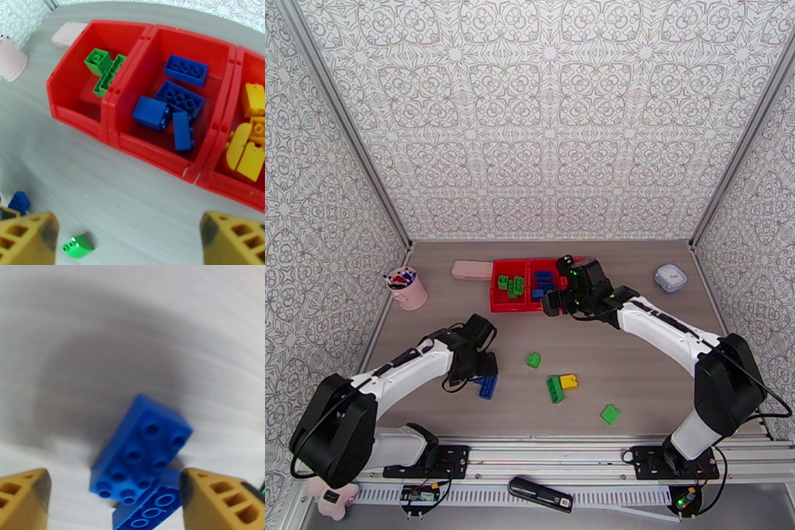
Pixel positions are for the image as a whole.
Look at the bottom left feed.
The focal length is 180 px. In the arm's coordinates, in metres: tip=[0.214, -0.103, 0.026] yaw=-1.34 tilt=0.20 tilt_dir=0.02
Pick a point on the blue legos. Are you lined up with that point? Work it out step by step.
Blue legos: at (141, 452)
Where the gripper would land: (115, 480)
Error right in the picture ≈ 0.013 m
Error up in the picture ≈ 0.020 m
Picture right, in the arm's axes = (cos(yaw), sin(yaw)) = (cos(-1.34), sin(-1.34)) = (0.229, -0.973)
Picture up, in the arm's axes = (-sin(yaw), cos(yaw)) = (0.973, 0.229)
Move = error right * picture right + error up * picture up = 0.013 * (0.229, -0.973) + 0.020 * (0.973, 0.229) = (0.022, -0.008) m
New position = tip + move = (0.214, -0.103) + (0.022, -0.008) = (0.236, -0.111) m
Distance to move = sqrt(0.022^2 + (-0.008)^2) = 0.023 m
Lined up (within 0.02 m)? 0.023 >= 0.02, so no
